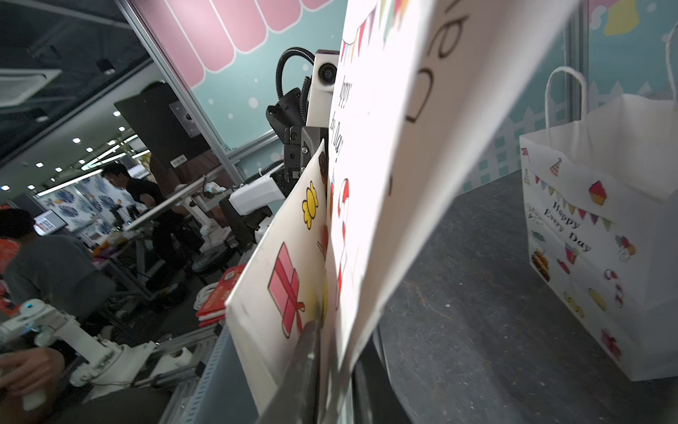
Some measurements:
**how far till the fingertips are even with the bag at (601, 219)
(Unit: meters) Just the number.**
0.174

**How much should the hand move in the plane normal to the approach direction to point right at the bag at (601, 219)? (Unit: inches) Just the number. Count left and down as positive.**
[-11.9, 1.8]

